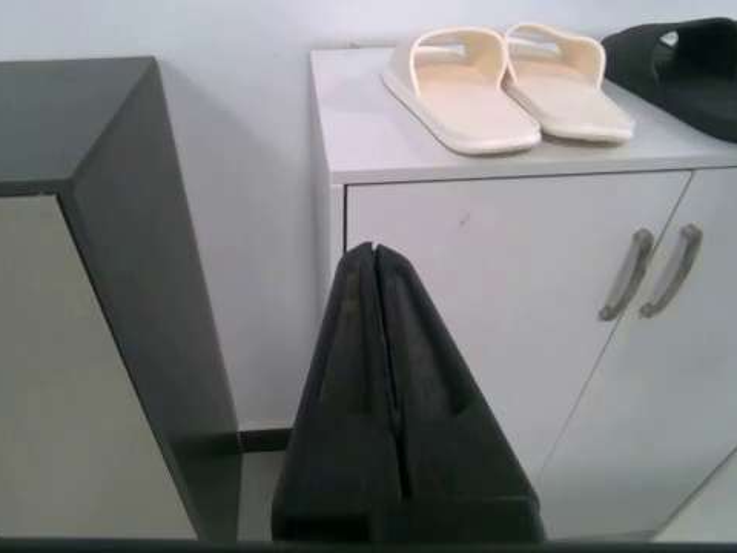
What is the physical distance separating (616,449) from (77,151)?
708mm

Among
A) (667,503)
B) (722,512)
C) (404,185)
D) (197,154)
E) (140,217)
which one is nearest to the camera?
(404,185)

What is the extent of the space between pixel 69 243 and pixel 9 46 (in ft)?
1.134

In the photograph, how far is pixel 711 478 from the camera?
0.752 meters

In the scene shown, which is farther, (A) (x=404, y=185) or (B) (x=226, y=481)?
(B) (x=226, y=481)

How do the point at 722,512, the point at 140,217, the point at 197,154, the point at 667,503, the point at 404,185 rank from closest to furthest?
the point at 404,185 < the point at 140,217 < the point at 197,154 < the point at 667,503 < the point at 722,512

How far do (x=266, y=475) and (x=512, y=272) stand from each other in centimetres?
79.5

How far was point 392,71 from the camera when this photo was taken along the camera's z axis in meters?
0.466

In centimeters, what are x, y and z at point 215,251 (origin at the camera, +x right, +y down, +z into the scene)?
(-23.2, -3.7, 73.7)

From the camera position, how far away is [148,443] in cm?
50.6

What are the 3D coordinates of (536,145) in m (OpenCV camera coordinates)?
(0.126, -0.099, 0.385)

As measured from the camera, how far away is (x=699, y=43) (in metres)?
0.497

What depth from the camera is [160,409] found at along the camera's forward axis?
1.625 ft

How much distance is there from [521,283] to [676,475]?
0.535m

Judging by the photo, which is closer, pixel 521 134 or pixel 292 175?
pixel 521 134

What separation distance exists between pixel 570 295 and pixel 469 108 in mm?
192

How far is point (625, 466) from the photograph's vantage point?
2.333 feet

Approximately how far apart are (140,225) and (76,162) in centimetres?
12.5

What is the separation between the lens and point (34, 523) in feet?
1.962

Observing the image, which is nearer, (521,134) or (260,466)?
(521,134)

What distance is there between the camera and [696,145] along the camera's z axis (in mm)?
411

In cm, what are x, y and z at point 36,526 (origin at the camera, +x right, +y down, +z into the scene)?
(-43.3, 32.6, 60.3)

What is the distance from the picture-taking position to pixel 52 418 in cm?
46.6
